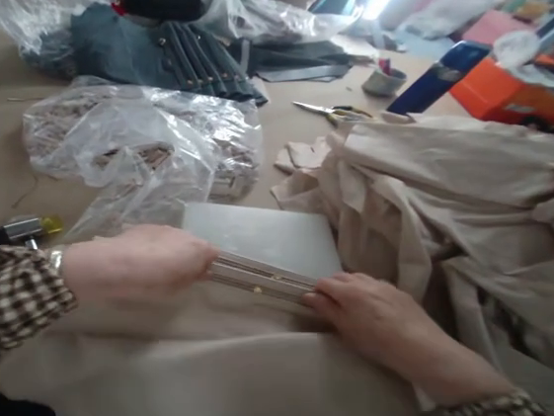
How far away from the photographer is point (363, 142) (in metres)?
0.478

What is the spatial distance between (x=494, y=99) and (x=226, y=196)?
2.566 ft

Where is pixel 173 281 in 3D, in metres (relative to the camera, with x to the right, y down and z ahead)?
(-0.078, 0.073, 0.222)

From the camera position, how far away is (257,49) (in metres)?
0.727

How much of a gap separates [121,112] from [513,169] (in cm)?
45.9

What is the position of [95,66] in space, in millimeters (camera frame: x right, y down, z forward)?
(-329, -351, 499)

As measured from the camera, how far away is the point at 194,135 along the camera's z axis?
0.311m

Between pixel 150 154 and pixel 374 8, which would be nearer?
pixel 150 154

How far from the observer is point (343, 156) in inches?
19.11

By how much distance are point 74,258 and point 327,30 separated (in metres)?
1.052

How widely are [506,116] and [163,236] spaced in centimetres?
99.9

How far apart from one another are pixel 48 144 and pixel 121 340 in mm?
339

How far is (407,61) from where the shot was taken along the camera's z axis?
3.706ft

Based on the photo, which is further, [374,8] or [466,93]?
[374,8]

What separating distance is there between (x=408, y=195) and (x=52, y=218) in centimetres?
42.8

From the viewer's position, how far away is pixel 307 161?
1.829 feet

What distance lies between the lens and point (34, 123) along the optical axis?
365 mm

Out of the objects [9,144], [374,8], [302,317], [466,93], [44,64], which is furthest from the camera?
[374,8]

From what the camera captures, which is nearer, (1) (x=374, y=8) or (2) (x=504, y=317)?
(2) (x=504, y=317)

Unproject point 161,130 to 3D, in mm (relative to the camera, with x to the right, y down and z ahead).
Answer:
(-111, -100, 280)

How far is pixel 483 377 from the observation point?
25.9 cm

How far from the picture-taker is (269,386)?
0.858 feet

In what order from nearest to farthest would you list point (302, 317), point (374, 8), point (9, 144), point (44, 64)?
point (302, 317), point (9, 144), point (44, 64), point (374, 8)
